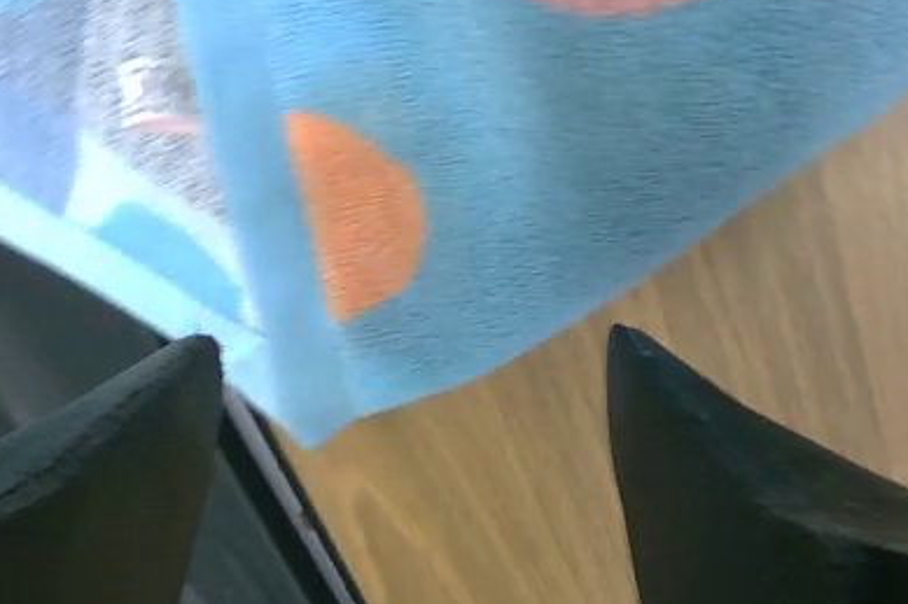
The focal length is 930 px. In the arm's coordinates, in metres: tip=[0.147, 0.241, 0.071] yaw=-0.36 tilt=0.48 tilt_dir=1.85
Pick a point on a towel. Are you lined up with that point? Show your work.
Towel: pixel (388, 3)
Going straight down, the gripper lands at: (484, 225)
Error right in the picture: about -0.014 m
Error up in the picture: about 0.048 m
Picture right, in the arm's axes = (cos(yaw), sin(yaw)) = (cos(-0.36), sin(-0.36)) = (0.936, -0.352)
Picture up, in the arm's axes = (-sin(yaw), cos(yaw)) = (0.352, 0.936)
Move = error right * picture right + error up * picture up = -0.014 * (0.936, -0.352) + 0.048 * (0.352, 0.936) = (0.004, 0.050) m
Goal = tip + move = (0.147, 0.241) + (0.004, 0.050) = (0.151, 0.291) m
Distance to move = sqrt(0.004^2 + 0.050^2) = 0.050 m
Lined up (within 0.02 m)? 0.050 >= 0.02, so no
